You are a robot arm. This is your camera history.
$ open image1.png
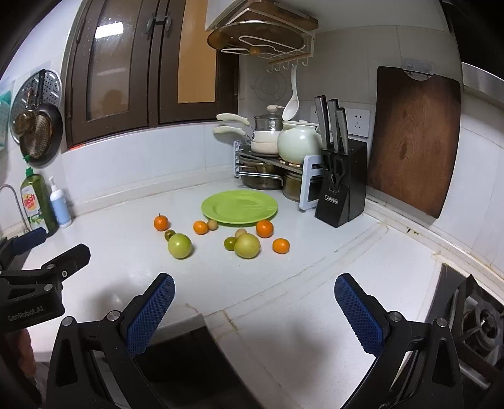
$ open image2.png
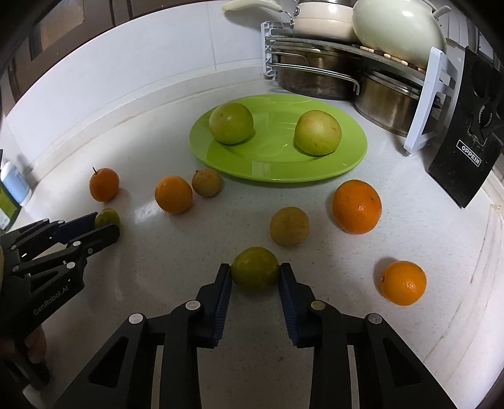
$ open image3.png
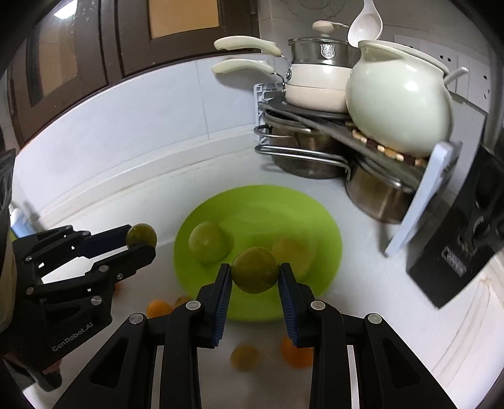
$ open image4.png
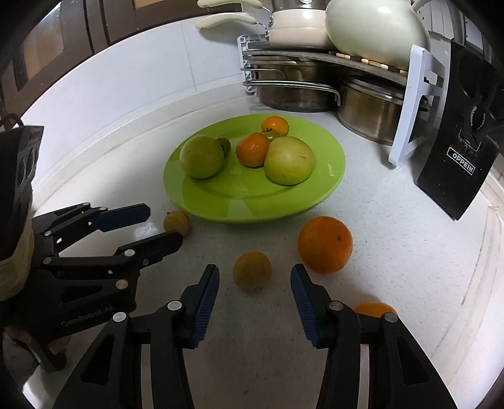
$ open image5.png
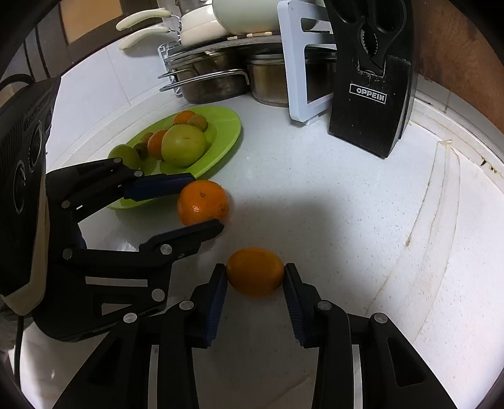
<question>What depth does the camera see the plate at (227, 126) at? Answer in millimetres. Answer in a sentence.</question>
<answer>The depth at the plate at (227, 126) is 230 millimetres.</answer>
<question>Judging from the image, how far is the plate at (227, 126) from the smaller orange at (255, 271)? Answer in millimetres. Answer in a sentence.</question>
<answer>The straight-line distance between the plate at (227, 126) and the smaller orange at (255, 271) is 197 millimetres.</answer>
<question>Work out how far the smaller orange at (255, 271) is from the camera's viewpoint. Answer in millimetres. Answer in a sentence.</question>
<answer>The camera's distance to the smaller orange at (255, 271) comes out to 103 millimetres.</answer>
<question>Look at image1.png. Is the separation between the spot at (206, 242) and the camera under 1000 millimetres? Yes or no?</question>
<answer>yes</answer>
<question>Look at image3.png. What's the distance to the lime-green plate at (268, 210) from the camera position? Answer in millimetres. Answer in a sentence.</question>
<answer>Along the camera's viewing axis, the lime-green plate at (268, 210) is 300 millimetres out.</answer>
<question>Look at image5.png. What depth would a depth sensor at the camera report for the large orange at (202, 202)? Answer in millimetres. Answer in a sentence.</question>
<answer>Measured from the camera, the large orange at (202, 202) is 135 millimetres away.</answer>
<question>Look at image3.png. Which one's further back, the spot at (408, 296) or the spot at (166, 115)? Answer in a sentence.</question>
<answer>Between the spot at (408, 296) and the spot at (166, 115), the more distant from the lens is the spot at (166, 115).</answer>
